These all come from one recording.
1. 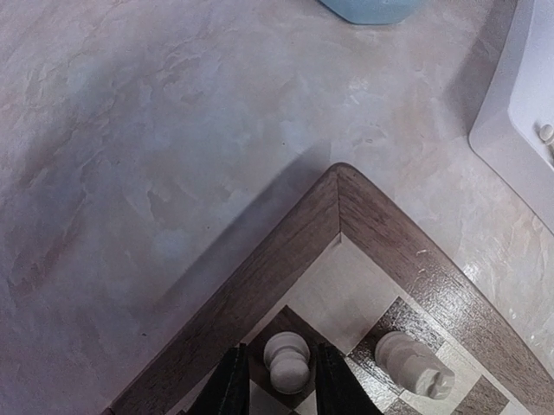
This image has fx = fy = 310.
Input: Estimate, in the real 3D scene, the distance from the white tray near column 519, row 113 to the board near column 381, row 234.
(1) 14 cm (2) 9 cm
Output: (2)
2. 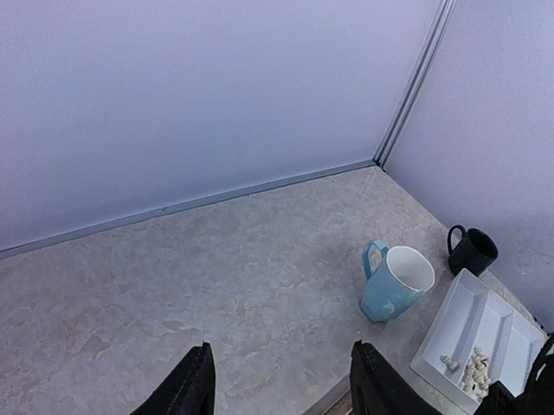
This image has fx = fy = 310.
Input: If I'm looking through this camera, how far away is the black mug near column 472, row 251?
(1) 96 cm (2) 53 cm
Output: (2)
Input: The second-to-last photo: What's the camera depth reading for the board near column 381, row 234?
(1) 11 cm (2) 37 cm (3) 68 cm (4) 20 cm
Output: (1)
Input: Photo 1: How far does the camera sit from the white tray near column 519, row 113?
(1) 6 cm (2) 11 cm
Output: (2)
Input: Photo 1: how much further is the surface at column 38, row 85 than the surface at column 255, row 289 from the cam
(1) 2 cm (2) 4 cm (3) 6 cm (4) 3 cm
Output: (2)
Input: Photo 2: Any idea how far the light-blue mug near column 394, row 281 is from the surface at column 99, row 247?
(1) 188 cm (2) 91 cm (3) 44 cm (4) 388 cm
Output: (3)
